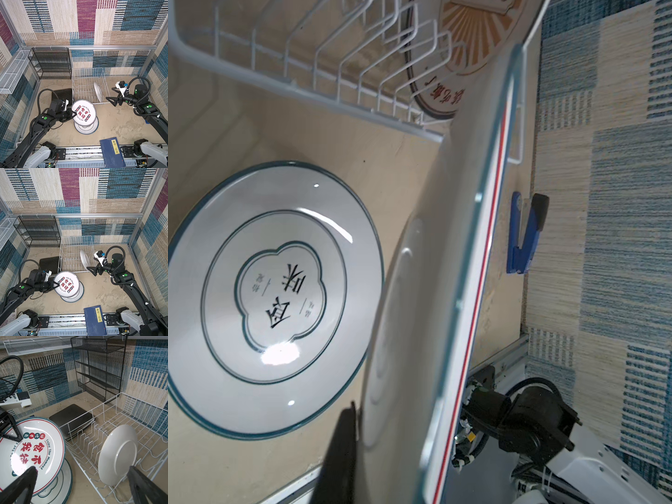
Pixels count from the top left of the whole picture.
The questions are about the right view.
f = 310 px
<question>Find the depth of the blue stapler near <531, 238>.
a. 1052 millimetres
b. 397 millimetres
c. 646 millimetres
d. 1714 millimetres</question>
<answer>c</answer>
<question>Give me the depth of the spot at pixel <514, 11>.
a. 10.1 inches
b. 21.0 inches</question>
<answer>a</answer>
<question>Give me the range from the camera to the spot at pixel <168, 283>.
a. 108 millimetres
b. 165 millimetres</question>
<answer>b</answer>
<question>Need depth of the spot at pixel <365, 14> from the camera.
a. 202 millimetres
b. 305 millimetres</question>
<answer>b</answer>
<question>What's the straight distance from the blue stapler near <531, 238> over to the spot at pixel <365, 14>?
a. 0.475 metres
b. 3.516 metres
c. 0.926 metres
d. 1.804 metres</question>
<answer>a</answer>
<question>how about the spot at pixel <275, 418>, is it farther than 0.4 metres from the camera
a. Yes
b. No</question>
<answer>b</answer>
